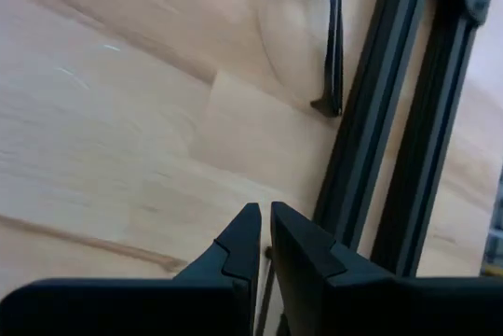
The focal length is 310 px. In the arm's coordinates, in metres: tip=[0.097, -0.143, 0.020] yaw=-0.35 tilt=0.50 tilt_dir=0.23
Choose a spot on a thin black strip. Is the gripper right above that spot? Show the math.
Thin black strip: pixel (458, 19)
Spot straight below the gripper: (225, 195)
Offset right in the picture ≈ 0.172 m
Offset up in the picture ≈ 0.113 m
Picture right, in the arm's axes = (cos(yaw), sin(yaw)) = (cos(-0.35), sin(-0.35)) = (0.939, -0.343)
Picture up, in the arm's axes = (-sin(yaw), cos(yaw)) = (0.343, 0.939)
Move = offset right * picture right + offset up * picture up = 0.172 * (0.939, -0.343) + 0.113 * (0.343, 0.939) = (0.200, 0.047) m
Target = tip + move = (0.097, -0.143) + (0.200, 0.047) = (0.297, -0.096) m
Length of the move = sqrt(0.200^2 + 0.047^2) = 0.205 m
Lined up (within 0.02 m)? 0.205 >= 0.02, so no
